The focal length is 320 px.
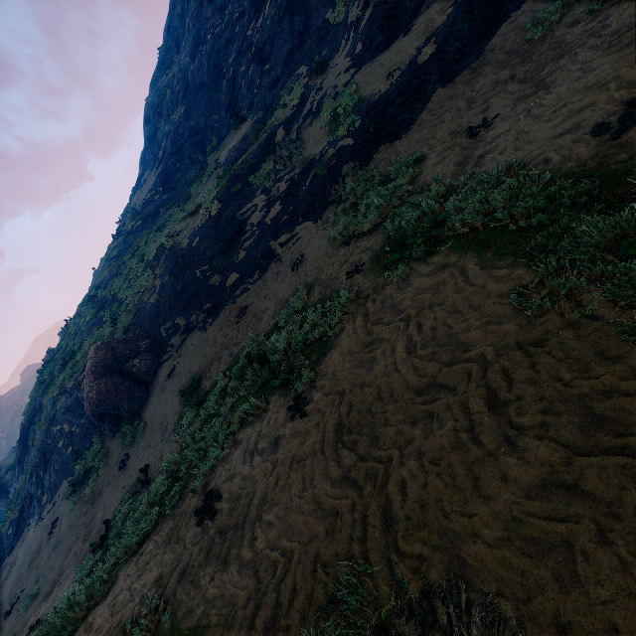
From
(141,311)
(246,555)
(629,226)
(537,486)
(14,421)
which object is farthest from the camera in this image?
(14,421)

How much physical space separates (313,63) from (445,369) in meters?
15.5

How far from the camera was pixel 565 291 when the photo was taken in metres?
2.84

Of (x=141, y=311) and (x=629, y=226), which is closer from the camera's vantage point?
(x=629, y=226)

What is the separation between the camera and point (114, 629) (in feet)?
13.8

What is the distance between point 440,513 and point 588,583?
3.15ft

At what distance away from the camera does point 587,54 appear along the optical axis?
5098mm

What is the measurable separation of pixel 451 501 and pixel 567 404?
45.9 inches

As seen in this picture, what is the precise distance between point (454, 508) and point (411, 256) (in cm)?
388

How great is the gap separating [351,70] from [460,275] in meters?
11.7

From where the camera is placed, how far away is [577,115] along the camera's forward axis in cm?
436

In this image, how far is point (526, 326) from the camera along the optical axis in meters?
3.04

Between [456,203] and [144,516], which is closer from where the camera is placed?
[456,203]

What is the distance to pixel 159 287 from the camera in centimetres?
1532

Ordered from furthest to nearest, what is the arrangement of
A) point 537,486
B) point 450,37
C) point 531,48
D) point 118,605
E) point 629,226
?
1. point 450,37
2. point 531,48
3. point 118,605
4. point 629,226
5. point 537,486

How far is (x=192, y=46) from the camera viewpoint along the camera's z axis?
2544cm

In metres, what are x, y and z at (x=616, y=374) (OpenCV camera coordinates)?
(2.11, 0.40, 2.25)

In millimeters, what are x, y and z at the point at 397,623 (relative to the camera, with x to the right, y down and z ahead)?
(527, 2040, 2123)

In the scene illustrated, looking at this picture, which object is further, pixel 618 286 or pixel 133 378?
pixel 133 378

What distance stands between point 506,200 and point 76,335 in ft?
87.0

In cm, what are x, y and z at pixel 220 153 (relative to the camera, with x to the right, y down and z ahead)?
(-607, -1020, 1972)

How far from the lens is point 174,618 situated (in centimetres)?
363

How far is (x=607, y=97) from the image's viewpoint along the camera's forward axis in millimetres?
4129
